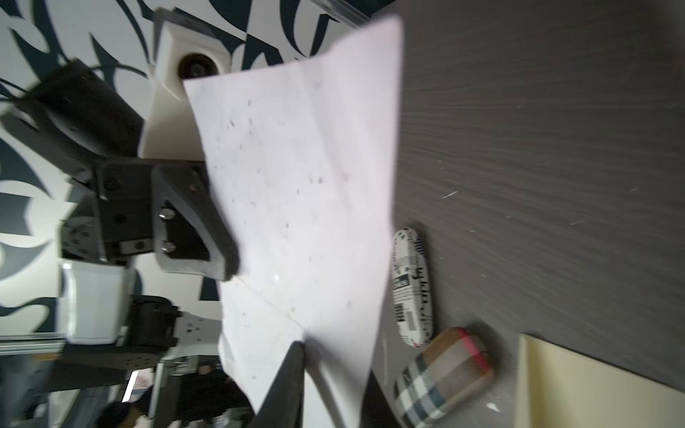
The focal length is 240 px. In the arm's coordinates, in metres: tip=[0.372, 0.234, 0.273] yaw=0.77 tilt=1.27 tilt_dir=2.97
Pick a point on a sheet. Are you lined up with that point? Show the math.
Sheet: at (298, 123)
Going straight down, the gripper lands at: (595, 344)
Offset right in the picture: about 0.047 m, after correcting for the viewing angle (in raw pixels, the point is left of the landing spot)
Offset up in the picture: about 0.054 m
Picture right, in the arm's axes = (cos(yaw), sin(yaw)) = (cos(0.77), sin(0.77)) = (0.718, 0.696)
Picture up, in the arm's axes = (-sin(yaw), cos(yaw)) = (-0.696, 0.718)
Move = offset right * picture right + offset up * picture up = 0.047 * (0.718, 0.696) + 0.054 * (-0.696, 0.718) = (-0.004, 0.071) m
Target = tip + move = (0.372, 0.234) + (-0.004, 0.071) = (0.368, 0.305) m
Length of the move = sqrt((-0.004)^2 + 0.071^2) = 0.071 m
Lined up (within 0.02 m)? 0.071 >= 0.02, so no
